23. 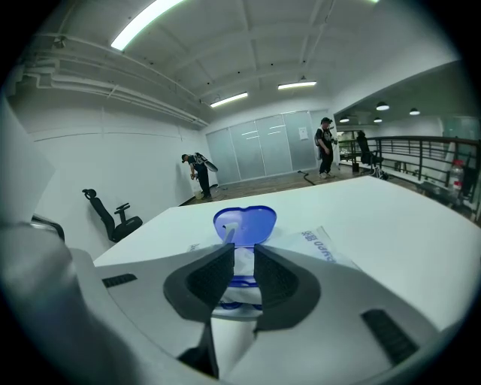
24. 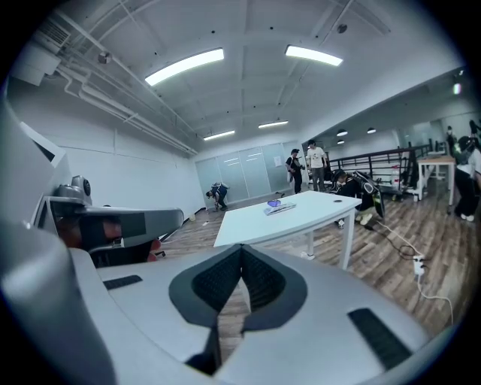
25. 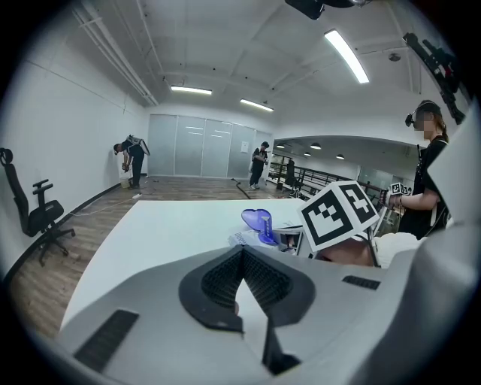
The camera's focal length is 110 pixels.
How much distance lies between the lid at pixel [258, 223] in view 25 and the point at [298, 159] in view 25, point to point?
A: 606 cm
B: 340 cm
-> A
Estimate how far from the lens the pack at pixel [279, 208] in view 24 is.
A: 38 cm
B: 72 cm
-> B
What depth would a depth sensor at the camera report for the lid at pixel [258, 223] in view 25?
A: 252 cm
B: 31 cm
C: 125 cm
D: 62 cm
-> B
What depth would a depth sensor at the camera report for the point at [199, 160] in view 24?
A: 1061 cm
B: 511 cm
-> B
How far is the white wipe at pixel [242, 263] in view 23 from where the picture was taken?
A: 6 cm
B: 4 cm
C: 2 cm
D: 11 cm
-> D
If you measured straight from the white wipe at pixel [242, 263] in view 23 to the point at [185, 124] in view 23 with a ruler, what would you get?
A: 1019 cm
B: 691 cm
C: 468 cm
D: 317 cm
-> C
